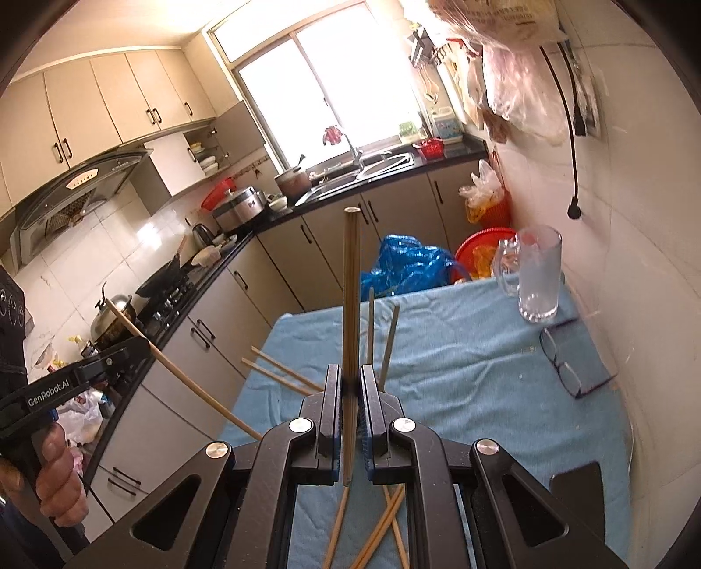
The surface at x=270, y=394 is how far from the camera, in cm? 52.3cm
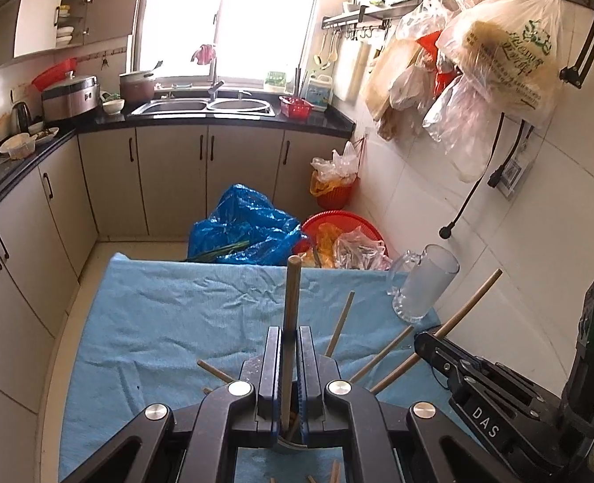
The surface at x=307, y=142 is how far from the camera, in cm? 129.7cm
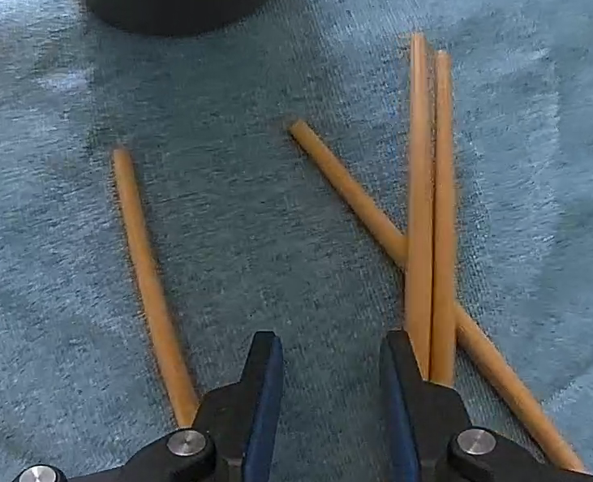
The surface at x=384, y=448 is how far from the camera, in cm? 13.2cm
